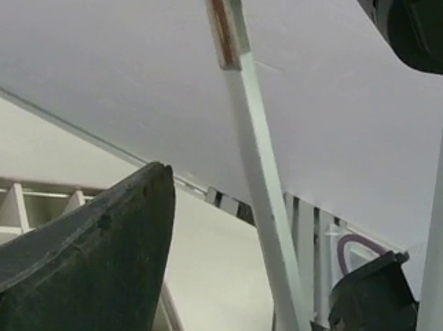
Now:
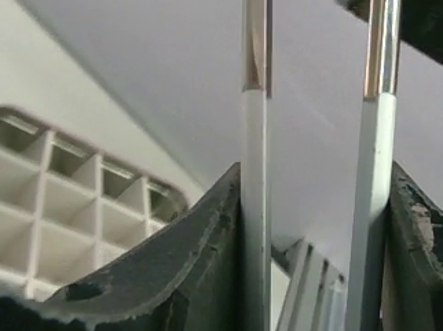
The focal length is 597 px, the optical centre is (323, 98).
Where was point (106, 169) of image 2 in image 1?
[35, 195]
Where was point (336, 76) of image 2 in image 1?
[266, 19]
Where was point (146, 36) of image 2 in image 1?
[56, 36]
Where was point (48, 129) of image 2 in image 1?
out of view
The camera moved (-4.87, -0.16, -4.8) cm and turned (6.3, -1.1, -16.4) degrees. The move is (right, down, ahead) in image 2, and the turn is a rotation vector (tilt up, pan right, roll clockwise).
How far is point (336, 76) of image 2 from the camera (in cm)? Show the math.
Match in image 1: (266, 19)
Lens distortion: small
Corrected for the turn = (266, 19) rotated by (-6.3, 1.1, 16.4) degrees = (293, 73)
Parallax in x = 293 - 336 = -43 px
Pixels from centre = 293 - 323 = -30 px
Depth = (focal length * move right - pixels from centre * move ahead) / parallax = (597 * (-4.87) - (-30) * (-4.8)) / (-43) = (-2907.39 - 144) / (-43) = -3051.39 / (-43) = 71.0 cm
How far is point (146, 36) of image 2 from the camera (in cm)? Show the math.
Match in image 1: (56, 36)
Lens distortion: small
Corrected for the turn = (56, 36) rotated by (-6.3, 1.1, 16.4) degrees = (91, 32)
Parallax in x = 91 - 146 = -55 px
Pixels from centre = 91 - 323 = -232 px
Depth = (focal length * move right - pixels from centre * move ahead) / parallax = (597 * (-4.87) - (-232) * (-4.8)) / (-55) = (-2907.39 - 1113.6) / (-55) = -4020.99 / (-55) = 73.1 cm
